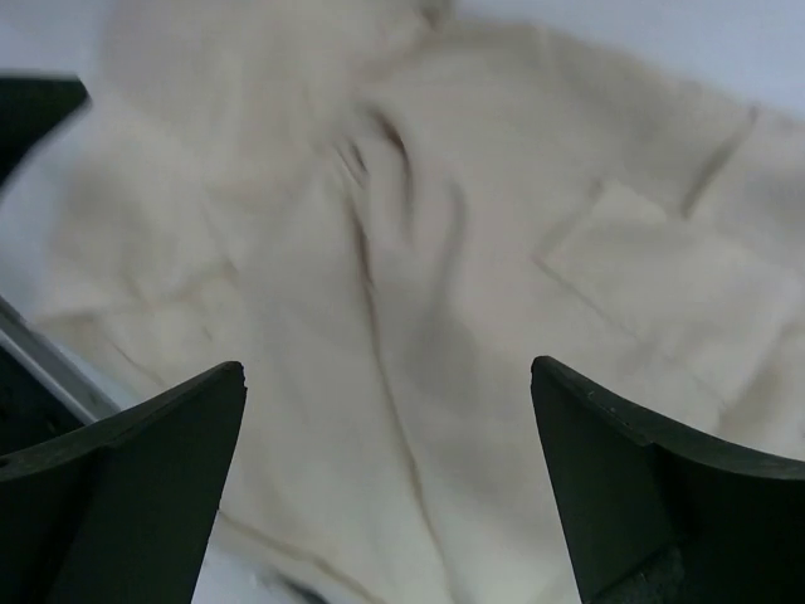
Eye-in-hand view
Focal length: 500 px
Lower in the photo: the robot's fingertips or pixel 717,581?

pixel 717,581

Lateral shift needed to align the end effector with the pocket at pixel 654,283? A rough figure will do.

142 mm right

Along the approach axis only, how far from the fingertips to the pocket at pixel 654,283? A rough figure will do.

101 mm

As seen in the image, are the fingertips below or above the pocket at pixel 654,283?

below

